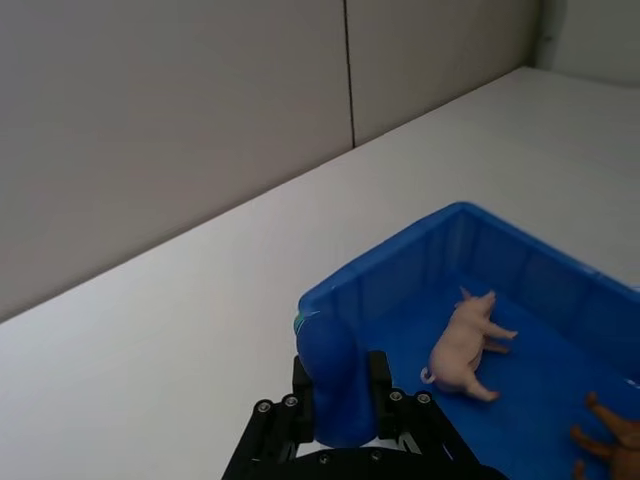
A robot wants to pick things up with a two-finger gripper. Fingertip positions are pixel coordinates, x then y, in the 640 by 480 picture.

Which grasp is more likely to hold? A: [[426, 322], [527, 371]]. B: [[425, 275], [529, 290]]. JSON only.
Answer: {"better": "A", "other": "misses"}

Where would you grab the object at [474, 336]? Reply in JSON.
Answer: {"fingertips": [[424, 325], [503, 374]]}

